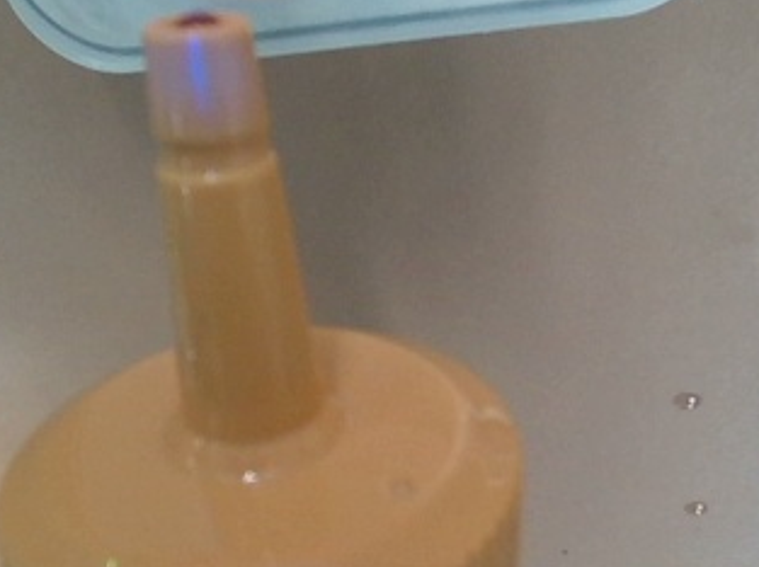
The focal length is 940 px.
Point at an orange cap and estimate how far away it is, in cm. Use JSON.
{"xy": [260, 531], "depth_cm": 7.5}
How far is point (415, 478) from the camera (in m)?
0.080
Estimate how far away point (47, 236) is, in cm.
30.6
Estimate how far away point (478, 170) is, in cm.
26.1
